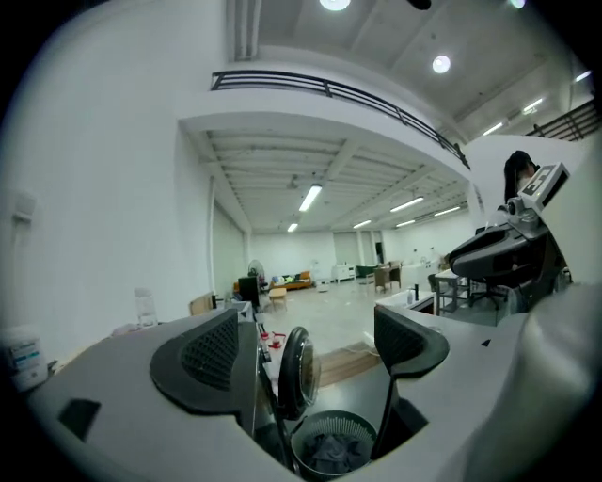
Give the depth of the point at (x=245, y=141) relative to the camera.
A: 10.09 metres
B: 1.60 metres
C: 2.96 metres
D: 5.47 metres
B
Which one is less deep in the scene, the point at (x=257, y=200) or the point at (x=331, y=251)?
A: the point at (x=257, y=200)
B: the point at (x=331, y=251)
A
When you look at this picture and think about how far things are from the camera, which would you say is nearer, the point at (x=346, y=143) or the point at (x=248, y=171)?
A: the point at (x=248, y=171)
B: the point at (x=346, y=143)
B
Now determine: the point at (x=356, y=174) or the point at (x=273, y=296), which is farther from the camera?
A: the point at (x=273, y=296)
B: the point at (x=356, y=174)
A
What is the distance between the point at (x=346, y=143) and the point at (x=248, y=171), measured point to point?
A: 1.67 metres
B: 0.26 metres
C: 0.90 metres
D: 0.48 metres
A
If you stretched a string from the point at (x=245, y=141) straight to the point at (x=331, y=251), how long would it be?
A: 7.69 metres
B: 2.44 metres
C: 4.33 metres
C
distance the point at (x=257, y=200) and the point at (x=356, y=174)
A: 1.13 metres
B: 2.43 metres
C: 0.52 metres
B
